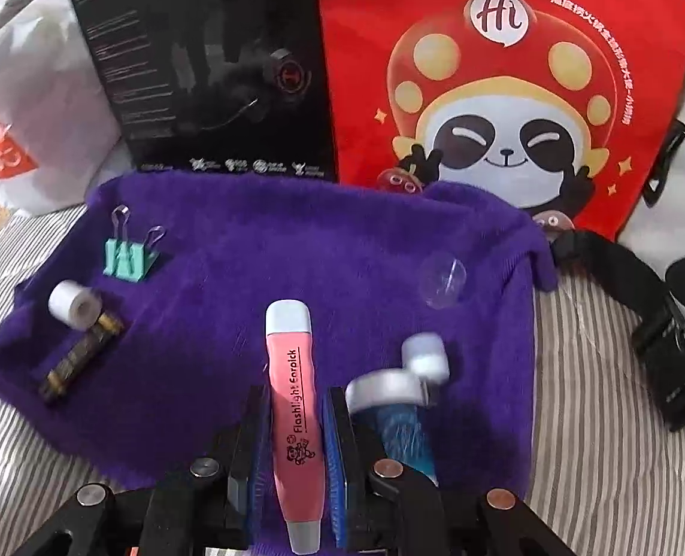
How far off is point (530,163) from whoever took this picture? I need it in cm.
21.0 centimeters.

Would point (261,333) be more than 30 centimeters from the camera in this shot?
No.

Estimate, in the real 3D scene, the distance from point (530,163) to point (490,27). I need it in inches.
3.6 inches.

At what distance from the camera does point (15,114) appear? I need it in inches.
7.6 inches.

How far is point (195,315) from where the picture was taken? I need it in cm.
21.9 centimeters.

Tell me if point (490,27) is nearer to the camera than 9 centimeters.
No.

